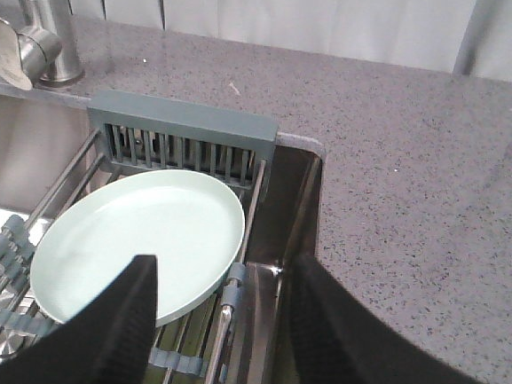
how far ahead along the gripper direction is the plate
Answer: 26.7 cm
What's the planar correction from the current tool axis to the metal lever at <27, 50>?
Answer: 17.6 cm to the left, 2.9 cm up
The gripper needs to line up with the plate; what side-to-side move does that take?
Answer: 3.7 cm to the left
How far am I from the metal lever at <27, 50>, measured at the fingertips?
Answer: 37.0 cm
